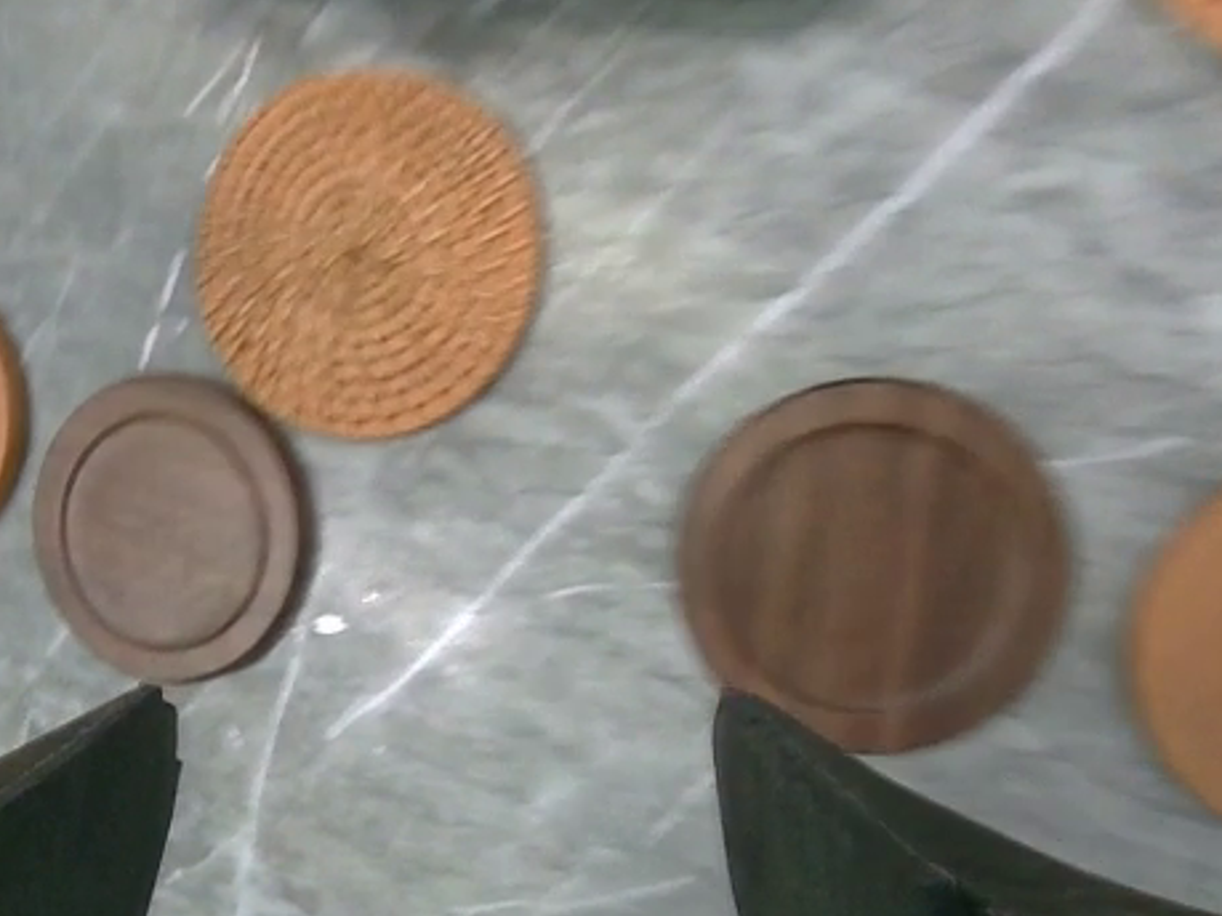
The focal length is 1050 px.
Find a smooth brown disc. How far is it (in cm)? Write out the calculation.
Location: (871, 539)
Edge pixels: (705, 465), (1048, 649)
Apparent size = sqrt((1048 - 705)^2 + (649 - 465)^2) = 389 px
Actual size ≈ 8.9 cm
Distance from the camera = focal length * actual size / apparent size = 1050 * 8.9 / 389 = 24.0 cm
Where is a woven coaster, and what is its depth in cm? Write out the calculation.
Location: (368, 254)
Edge pixels: (367, 73), (367, 438)
Apparent size = 438 - 73 = 365 px
Actual size ≈ 9.7 cm
Distance from the camera = focal length * actual size / apparent size = 1050 * 9.7 / 365 = 27.9 cm
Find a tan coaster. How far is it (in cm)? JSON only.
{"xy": [1220, 637], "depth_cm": 22.8}
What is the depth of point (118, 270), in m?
0.31
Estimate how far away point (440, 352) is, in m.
0.28
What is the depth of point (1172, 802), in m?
0.24
